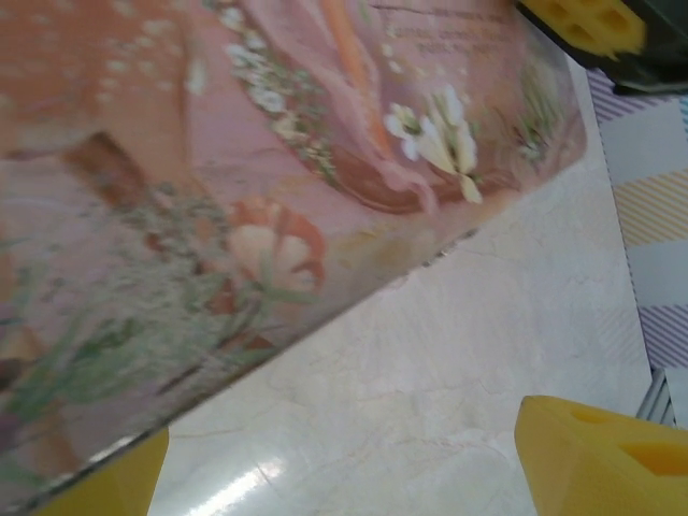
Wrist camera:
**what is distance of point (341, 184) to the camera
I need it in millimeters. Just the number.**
79

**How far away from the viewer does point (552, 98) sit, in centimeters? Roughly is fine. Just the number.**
17

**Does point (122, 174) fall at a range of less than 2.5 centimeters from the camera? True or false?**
False

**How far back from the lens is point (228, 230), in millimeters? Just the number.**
61

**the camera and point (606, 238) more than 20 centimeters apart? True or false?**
True

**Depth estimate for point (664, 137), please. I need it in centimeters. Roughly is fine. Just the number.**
54

